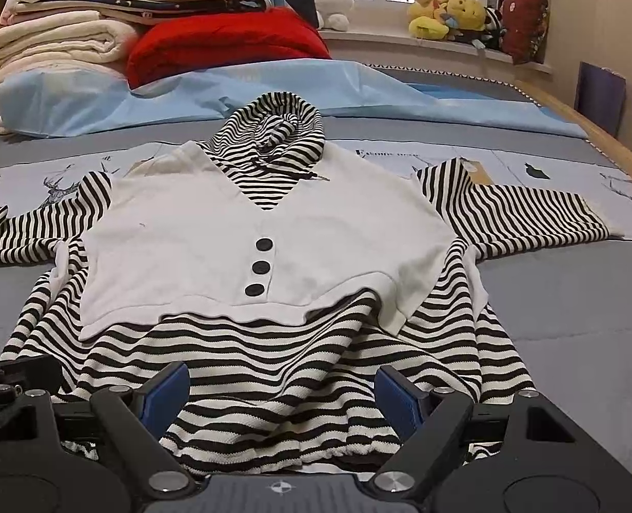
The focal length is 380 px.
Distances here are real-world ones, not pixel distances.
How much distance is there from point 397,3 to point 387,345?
7.346ft

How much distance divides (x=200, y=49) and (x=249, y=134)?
1.161 feet

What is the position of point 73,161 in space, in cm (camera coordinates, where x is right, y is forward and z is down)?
(-53.4, 71.5, -22.3)

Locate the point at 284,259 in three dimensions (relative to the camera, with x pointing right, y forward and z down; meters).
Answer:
(-0.035, 0.434, 0.003)

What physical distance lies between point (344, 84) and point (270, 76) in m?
0.187

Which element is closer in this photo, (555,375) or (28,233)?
(555,375)

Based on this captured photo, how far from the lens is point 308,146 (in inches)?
25.41

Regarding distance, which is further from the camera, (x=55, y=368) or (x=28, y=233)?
(x=28, y=233)

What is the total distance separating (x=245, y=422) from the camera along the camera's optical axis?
245 mm

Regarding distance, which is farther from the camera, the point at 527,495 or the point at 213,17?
the point at 213,17

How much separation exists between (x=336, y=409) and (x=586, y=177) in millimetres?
793

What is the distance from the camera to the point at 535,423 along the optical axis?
76 millimetres

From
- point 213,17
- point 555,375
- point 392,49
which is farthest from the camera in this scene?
point 392,49

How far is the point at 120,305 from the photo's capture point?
1.178ft

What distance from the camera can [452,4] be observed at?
1.259 meters

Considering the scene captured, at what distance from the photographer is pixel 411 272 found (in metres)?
0.385

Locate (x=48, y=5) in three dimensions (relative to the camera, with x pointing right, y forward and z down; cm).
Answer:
(-78.7, 77.0, -79.7)

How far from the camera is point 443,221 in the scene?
1.631ft

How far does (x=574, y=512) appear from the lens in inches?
1.61

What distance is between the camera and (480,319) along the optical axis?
336 millimetres

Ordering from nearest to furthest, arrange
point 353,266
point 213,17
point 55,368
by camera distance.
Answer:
1. point 55,368
2. point 353,266
3. point 213,17

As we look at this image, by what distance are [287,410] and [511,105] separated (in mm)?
1175

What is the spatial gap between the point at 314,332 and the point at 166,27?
3.174 feet
